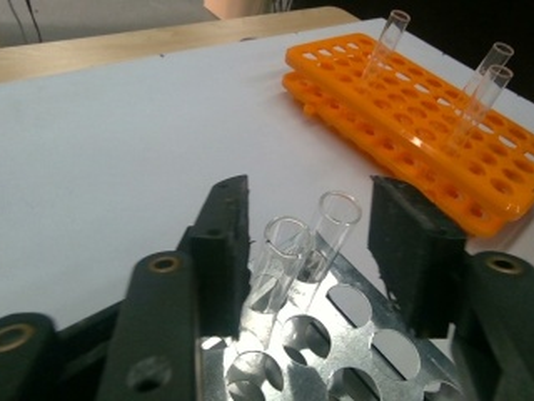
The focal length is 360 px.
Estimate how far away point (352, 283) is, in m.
0.152
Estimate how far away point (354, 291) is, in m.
0.149
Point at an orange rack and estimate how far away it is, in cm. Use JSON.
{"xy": [483, 181], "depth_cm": 25.9}
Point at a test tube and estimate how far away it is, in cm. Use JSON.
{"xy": [397, 20], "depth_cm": 26.7}
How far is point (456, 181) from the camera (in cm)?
26.6
